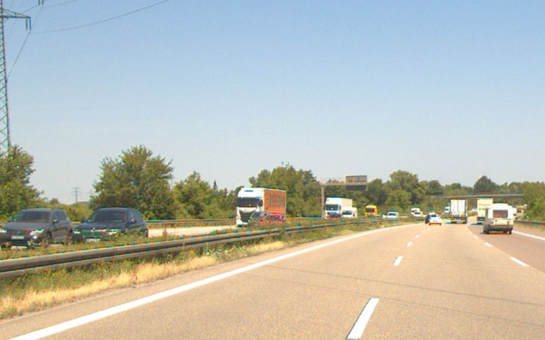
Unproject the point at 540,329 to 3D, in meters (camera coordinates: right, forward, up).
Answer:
(3.42, 13.38, -1.95)

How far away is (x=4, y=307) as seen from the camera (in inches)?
658

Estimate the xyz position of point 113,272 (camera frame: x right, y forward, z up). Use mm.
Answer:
(-3472, 24397, -2182)

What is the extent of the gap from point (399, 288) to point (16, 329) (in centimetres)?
827

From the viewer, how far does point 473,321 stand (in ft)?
47.1

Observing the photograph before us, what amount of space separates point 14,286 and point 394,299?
21.5 feet

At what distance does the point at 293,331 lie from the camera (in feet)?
44.1

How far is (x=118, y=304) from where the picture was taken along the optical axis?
1746cm

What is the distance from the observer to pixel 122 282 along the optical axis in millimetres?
22749

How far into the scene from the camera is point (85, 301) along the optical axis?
60.1 feet

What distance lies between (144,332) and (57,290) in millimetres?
6141

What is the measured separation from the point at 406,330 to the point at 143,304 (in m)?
5.66

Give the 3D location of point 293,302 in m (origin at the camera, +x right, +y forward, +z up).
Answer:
(0.35, 17.62, -2.07)

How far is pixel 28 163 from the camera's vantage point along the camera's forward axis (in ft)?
266

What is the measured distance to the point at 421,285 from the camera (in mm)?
21206

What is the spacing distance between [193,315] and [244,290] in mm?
4763

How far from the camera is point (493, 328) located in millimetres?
13544
